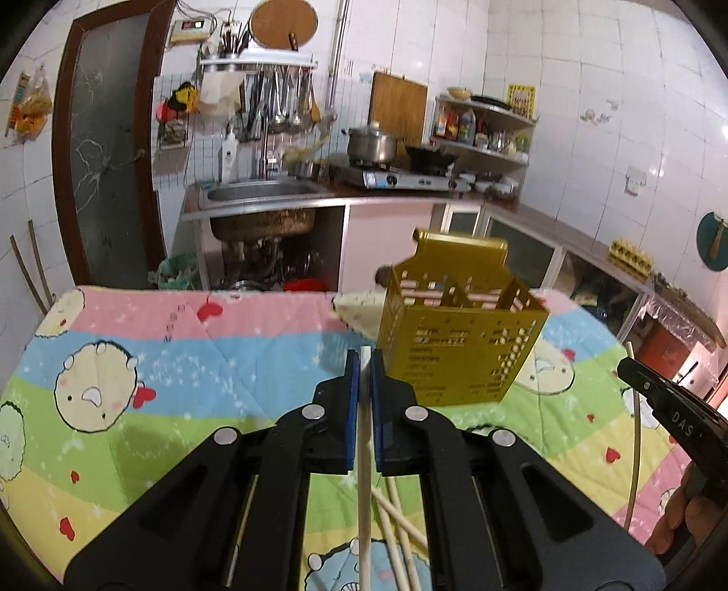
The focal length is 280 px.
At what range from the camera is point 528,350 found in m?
0.25

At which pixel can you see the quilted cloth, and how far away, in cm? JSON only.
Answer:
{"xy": [181, 364], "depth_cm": 27.0}

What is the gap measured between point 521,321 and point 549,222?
1576 mm

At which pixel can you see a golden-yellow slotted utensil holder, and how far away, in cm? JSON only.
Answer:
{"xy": [460, 336], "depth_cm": 23.0}

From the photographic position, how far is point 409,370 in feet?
0.81

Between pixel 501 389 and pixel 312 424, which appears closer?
pixel 312 424

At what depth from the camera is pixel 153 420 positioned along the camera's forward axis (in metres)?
0.20

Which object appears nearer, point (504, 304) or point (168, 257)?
point (504, 304)

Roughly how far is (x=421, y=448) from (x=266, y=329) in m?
0.31

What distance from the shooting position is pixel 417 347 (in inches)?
9.19

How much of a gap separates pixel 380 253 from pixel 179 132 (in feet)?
3.63

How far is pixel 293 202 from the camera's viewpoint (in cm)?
92.8

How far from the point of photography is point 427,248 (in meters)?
0.27

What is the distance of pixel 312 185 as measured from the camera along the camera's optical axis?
1.20 m

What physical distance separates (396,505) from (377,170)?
1.27 metres

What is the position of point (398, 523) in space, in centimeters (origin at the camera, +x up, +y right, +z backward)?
(-18.7, 2.7, -16.6)

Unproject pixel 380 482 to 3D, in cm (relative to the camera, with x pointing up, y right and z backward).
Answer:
(-16.5, 1.4, -20.0)

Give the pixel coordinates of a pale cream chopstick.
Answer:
(364,477)

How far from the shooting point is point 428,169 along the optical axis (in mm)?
1421

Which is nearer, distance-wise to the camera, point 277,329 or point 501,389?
point 501,389
